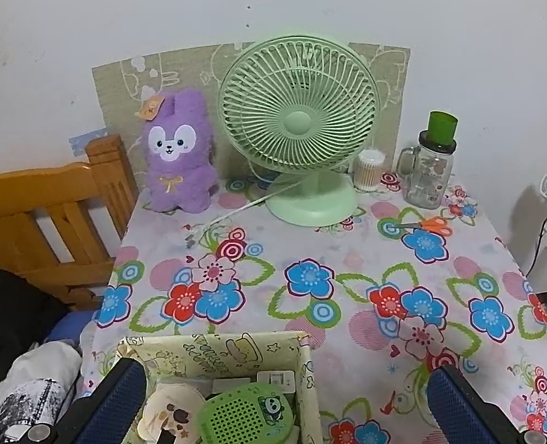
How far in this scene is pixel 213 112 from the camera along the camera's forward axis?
2.029 feet

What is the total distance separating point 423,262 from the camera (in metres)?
0.51

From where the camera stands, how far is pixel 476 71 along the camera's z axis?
22.87 inches

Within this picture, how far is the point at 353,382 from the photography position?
365 mm

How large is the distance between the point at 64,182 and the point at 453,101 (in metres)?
0.84

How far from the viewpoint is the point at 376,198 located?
0.65 m

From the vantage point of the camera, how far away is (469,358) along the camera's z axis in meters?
0.37

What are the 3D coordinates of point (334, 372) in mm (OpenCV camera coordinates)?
(75, 181, 379)

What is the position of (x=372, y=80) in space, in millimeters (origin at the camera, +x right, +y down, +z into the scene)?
(125, -186, 400)

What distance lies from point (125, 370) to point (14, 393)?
63.5 cm

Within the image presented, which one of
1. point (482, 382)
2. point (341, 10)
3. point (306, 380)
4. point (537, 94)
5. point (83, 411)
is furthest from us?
point (537, 94)

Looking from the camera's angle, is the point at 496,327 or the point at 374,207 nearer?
the point at 496,327

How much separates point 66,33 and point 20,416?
2.286 feet

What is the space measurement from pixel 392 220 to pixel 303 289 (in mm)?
230

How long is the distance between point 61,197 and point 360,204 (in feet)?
2.08

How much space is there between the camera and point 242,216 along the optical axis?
0.62 meters

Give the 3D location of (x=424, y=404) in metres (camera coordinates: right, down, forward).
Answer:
(0.180, 0.213, 0.332)

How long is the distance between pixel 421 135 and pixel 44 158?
30.65 inches

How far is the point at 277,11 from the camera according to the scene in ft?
1.68

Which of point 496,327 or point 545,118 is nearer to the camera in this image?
point 496,327

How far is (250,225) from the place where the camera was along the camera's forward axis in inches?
23.55

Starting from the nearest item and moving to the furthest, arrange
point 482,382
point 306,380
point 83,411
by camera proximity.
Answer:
1. point 83,411
2. point 306,380
3. point 482,382

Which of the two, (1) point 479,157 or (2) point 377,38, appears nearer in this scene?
(2) point 377,38
